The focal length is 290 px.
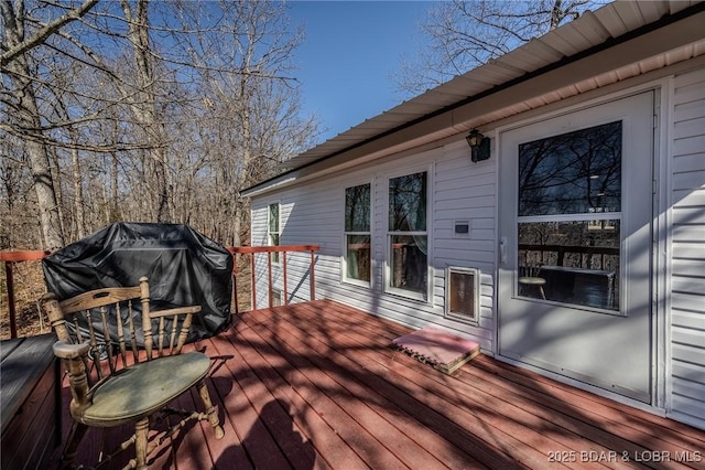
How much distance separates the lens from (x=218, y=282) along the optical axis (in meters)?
3.12

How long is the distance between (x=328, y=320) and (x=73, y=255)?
262 cm

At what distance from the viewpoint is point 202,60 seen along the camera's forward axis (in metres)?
4.48

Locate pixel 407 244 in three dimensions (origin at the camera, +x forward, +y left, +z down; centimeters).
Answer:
(365, -68, 12)

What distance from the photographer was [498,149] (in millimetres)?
2639

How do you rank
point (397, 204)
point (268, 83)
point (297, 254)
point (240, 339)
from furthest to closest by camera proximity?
point (268, 83), point (297, 254), point (397, 204), point (240, 339)

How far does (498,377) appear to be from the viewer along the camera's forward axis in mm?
2314

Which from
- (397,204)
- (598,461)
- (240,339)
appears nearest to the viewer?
(598,461)

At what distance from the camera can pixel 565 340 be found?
7.33 ft

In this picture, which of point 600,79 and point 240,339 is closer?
point 600,79

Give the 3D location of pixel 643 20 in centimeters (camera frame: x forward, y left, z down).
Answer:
(161, -160, -118)

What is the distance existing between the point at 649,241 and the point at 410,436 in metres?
1.93

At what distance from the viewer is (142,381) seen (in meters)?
1.49

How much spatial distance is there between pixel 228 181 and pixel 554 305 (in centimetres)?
1208

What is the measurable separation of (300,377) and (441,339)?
1426 millimetres

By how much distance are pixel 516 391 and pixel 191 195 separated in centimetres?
1183

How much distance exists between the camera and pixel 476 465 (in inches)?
57.4

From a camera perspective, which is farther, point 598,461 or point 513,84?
point 513,84

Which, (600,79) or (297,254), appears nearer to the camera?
(600,79)

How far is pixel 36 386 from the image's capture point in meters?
1.32

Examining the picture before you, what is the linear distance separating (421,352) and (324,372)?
883 millimetres

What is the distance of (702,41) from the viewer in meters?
1.54

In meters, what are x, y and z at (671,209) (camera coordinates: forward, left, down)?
(1.80, -1.95, -0.16)
